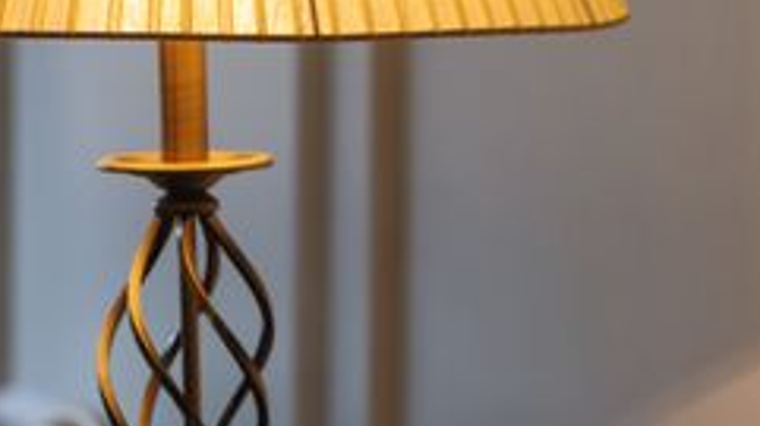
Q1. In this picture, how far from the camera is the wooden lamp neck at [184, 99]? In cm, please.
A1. approximately 202.9 cm

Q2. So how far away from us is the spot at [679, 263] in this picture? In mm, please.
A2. approximately 2345 mm

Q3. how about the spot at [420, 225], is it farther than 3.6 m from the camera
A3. no

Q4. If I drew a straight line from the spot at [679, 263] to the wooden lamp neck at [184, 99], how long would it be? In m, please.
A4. approximately 0.435 m

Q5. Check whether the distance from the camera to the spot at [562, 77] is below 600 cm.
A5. yes

